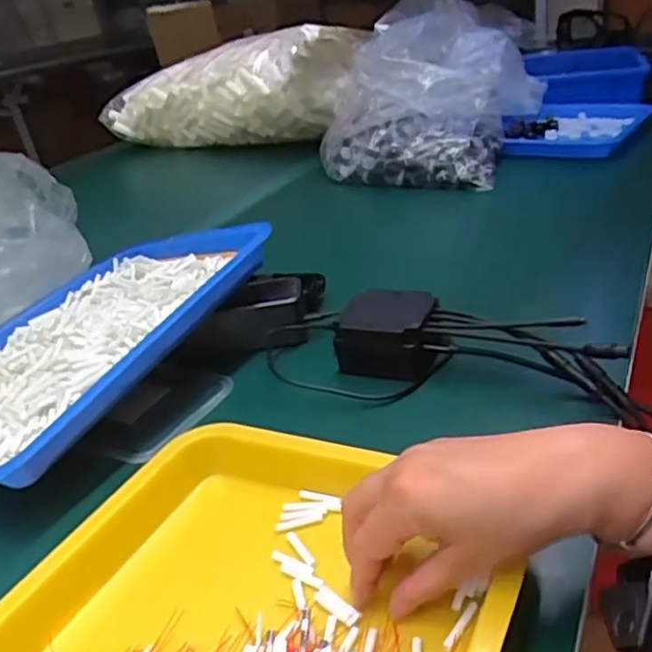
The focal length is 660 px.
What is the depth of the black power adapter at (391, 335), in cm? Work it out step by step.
Endpoints: (335, 354), (437, 354)
Actual span ≈ 8.9 cm
Apparent span = 437 − 335 = 102 px
Distance from the camera = focal length × actual span / apparent span = 660 × 8.9 / 102 = 57.6 cm
